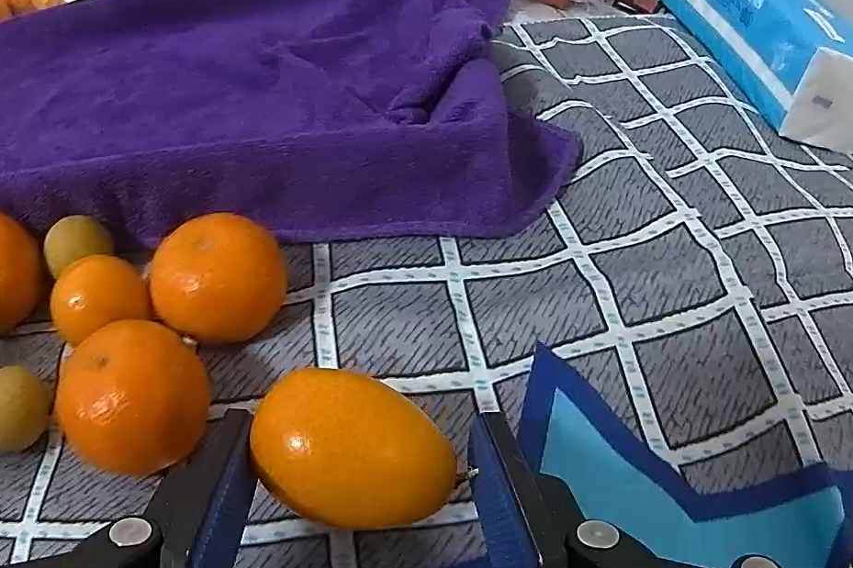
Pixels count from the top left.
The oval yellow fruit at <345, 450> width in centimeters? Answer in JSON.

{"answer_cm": 4.1}

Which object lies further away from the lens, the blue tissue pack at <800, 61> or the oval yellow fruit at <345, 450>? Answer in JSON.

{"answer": "blue tissue pack"}

